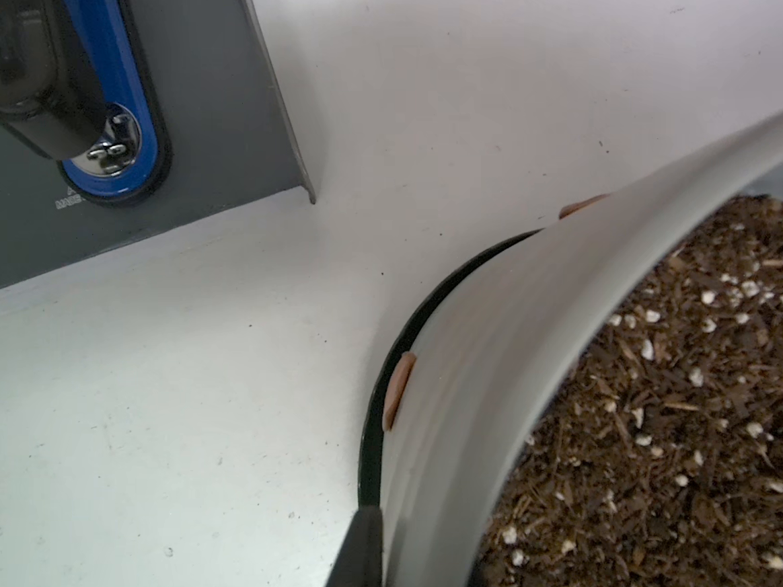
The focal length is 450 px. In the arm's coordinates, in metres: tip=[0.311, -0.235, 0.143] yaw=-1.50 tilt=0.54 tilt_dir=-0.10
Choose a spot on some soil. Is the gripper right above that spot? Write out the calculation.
Soil: pixel (746, 518)
Spot straight below the gripper: (408, 529)
Offset right in the picture: about 0.098 m
Offset up in the picture: about -0.014 m, ignoring height (the point only appears above the landing spot because of the viewpoint)
Picture right, in the arm's axes = (cos(yaw), sin(yaw)) = (cos(-1.50), sin(-1.50)) = (0.071, -0.997)
Picture up, in the arm's axes = (-sin(yaw), cos(yaw)) = (0.997, 0.071)
Move = offset right * picture right + offset up * picture up = 0.098 * (0.071, -0.997) + (-0.014) * (0.997, 0.071) = (-0.007, -0.099) m
Goal = tip + move = (0.311, -0.235) + (-0.007, -0.099) = (0.304, -0.334) m
Distance to move = sqrt((-0.007)^2 + (-0.099)^2) = 0.099 m
Lined up (within 0.02 m)? 0.099 >= 0.02, so no
